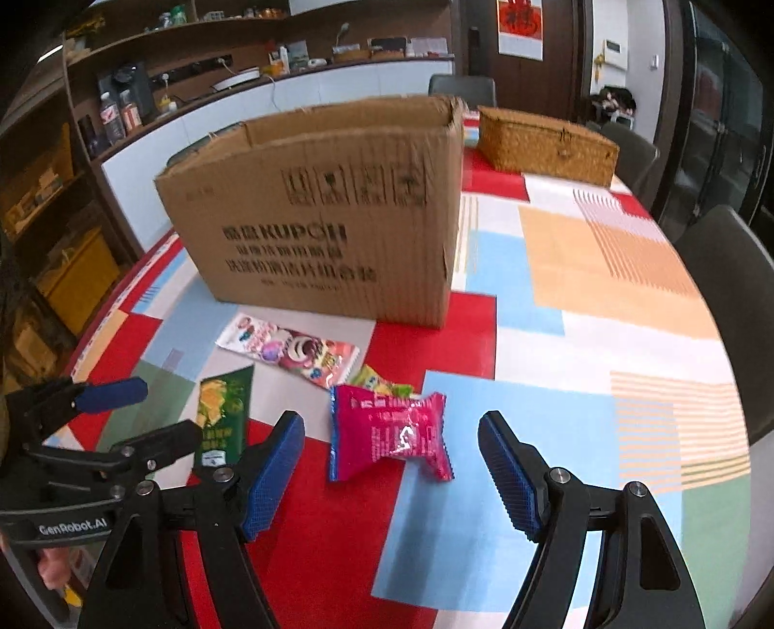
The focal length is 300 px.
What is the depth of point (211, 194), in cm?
16.0
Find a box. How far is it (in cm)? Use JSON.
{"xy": [332, 208], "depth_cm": 15.7}
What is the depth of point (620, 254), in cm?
27.8
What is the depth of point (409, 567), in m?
0.129
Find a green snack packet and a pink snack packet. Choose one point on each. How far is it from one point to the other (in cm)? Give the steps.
Green snack packet: pixel (224, 396), depth ≈ 19.5 cm
Pink snack packet: pixel (375, 426), depth ≈ 15.4 cm
Offset in the image plane ≈ 11.6 cm
Depth offset = 19.5 - 15.4 = 4.1 cm
Distance = √(offset in the image plane² + depth offset²) = √(11.6² + 4.1²) = 12.3 cm
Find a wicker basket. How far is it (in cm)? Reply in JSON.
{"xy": [517, 141], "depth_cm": 38.0}
